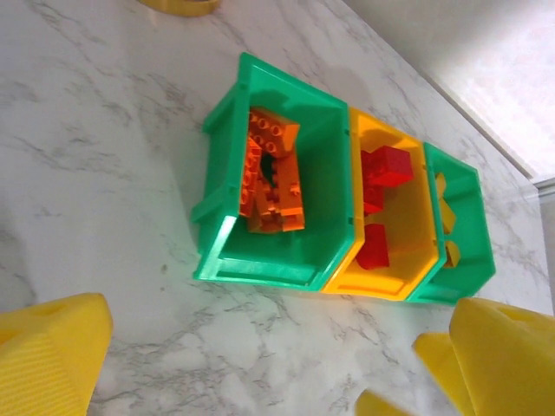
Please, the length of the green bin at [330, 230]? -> 18.3 cm.
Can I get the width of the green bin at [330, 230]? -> 13.0 cm.
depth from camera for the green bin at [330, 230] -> 30.2 cm.
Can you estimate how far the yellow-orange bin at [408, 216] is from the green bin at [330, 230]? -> 12.7 cm.
